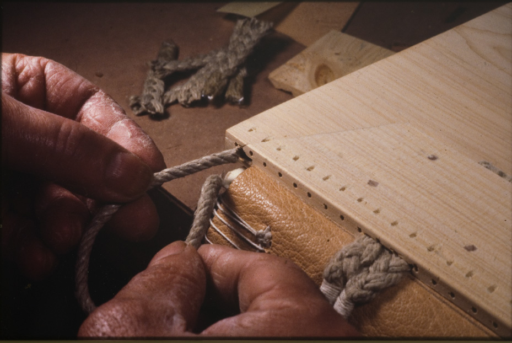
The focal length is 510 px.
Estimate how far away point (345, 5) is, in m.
0.39
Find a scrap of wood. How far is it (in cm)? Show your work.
Position in the image: (325, 63)
Edges: (270, 81), (388, 49)
Size in the image = sqrt((388 - 270)**2 + (81 - 49)**2) = 122 px
Real size ~ 7.2 cm
Depth = focal length * real size / size in the image = 510 * 7.2 / 122 = 30.1 cm
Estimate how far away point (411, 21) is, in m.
0.38
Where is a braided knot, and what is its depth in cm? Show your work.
Position in the image: (207, 73)
Edges: (131, 106), (271, 27)
Size in the image = sqrt((271 - 131)**2 + (106 - 27)**2) = 161 px
Real size ~ 9.3 cm
Depth = focal length * real size / size in the image = 510 * 9.3 / 161 = 29.5 cm
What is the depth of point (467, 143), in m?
0.18
